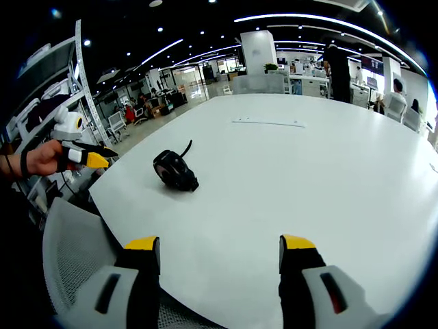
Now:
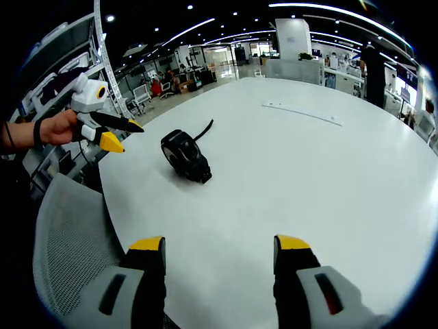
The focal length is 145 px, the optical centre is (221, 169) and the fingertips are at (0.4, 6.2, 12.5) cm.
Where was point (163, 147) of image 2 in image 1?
[156, 165]
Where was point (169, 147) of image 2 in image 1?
[161, 164]
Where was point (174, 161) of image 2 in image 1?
[166, 176]
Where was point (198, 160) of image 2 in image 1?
[186, 173]
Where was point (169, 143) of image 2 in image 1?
[161, 161]
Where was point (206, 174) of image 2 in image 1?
[195, 184]
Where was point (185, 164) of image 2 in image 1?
[176, 177]
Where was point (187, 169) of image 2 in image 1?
[178, 181]
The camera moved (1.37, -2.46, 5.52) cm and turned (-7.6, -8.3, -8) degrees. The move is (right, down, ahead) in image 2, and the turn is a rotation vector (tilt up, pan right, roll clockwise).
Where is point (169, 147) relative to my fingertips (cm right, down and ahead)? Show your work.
Match in image 1: (161, 164)
Lens distortion: small
With the camera's turn undone = (161, 164) rotated by (7.6, 8.3, 8) degrees = (186, 139)
Shift in x = 186 - 169 = 17 px
Pixels from centre = 186 - 221 = -35 px
Depth = (focal length · move right - pixels from centre · move ahead) / shift = (145 · 1.37 - (-35) · 5.52) / 17 = (198.65 - (-193.2)) / 17 = 391.85 / 17 = 23.1 cm
Right of the camera ≈ -8.8 cm
Down from the camera ≈ -3.8 cm
Offset = (right, down, depth) - fingertips = (-8.8, -3.8, 23.1) - (0.4, 6.2, 12.5) = (-9.2, -10.0, 10.6) cm
Between the fingers? no
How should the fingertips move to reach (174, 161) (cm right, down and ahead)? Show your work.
Match in image 1: (166, 176)
Lens distortion: too large to triangulate
Depth by eye ≈ 26.1 cm
Right of the camera ≈ -8.7 cm
Down from the camera ≈ -1.6 cm
Offset = (right, down, depth) - fingertips = (-8.7, -1.6, 26.1) - (0.4, 6.2, 12.5) = (-9.1, -7.8, 13.6) cm
Between the fingers? no
